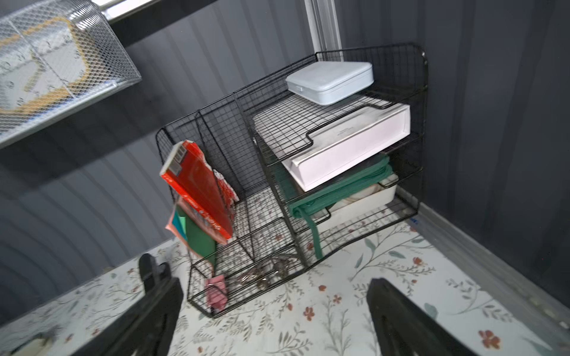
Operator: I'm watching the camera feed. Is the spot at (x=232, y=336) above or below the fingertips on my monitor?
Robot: below
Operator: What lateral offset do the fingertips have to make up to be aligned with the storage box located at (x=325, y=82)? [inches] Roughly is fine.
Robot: 3 right
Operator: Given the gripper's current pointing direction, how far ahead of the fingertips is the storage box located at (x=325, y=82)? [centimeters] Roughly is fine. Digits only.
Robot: 27
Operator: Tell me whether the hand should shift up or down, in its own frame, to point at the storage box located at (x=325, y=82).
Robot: up
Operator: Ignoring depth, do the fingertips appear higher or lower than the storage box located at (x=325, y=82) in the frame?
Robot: lower
